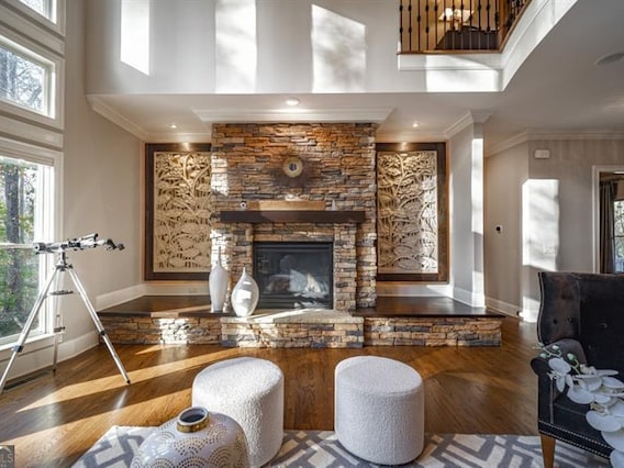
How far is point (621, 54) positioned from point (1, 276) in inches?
219

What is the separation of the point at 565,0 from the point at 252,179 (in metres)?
3.12

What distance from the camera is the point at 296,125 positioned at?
3849 millimetres

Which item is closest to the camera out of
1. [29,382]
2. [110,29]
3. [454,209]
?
[29,382]

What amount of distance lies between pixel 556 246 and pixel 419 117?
8.88 feet

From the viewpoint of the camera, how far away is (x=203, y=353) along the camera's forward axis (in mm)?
3193

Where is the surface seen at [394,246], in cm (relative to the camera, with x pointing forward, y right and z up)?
(456, 120, -18)

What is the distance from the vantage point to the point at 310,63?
3.23 m

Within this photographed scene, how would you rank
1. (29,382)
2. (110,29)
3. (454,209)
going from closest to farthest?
(29,382), (110,29), (454,209)

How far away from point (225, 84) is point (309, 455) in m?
3.31

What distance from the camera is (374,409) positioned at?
1.65m

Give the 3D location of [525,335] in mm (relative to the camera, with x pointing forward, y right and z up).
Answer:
(3861, 2579, -1233)

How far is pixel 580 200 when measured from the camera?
453 cm

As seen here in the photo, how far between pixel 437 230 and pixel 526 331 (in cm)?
165

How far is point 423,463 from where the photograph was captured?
1709mm

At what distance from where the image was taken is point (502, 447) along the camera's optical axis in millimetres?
1865

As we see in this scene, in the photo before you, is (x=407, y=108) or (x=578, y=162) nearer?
(x=407, y=108)

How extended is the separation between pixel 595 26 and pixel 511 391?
2800 mm

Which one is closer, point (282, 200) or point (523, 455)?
point (523, 455)

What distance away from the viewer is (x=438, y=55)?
329cm

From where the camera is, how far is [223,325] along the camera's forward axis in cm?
338

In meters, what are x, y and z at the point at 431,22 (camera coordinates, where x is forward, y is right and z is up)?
(5.19, 1.96, 3.50)
